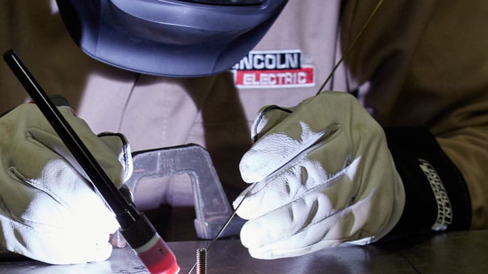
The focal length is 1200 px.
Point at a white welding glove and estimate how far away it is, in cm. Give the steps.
Position in the image: (317, 179)
Endpoints: (244, 245), (378, 123)
Size in pixels = √((378 - 244)² + (245 - 123)²) = 181 px
Physical size ≈ 12.6 cm
Distance from the camera = focal length × physical size / size in pixels = 1200 × 12.6 / 181 = 83.5 cm
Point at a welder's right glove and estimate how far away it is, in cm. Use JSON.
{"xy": [40, 191], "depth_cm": 80.2}
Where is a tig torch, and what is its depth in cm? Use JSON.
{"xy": [102, 183], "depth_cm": 73.4}
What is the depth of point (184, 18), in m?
0.850
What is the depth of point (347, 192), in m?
0.841
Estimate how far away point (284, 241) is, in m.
0.822
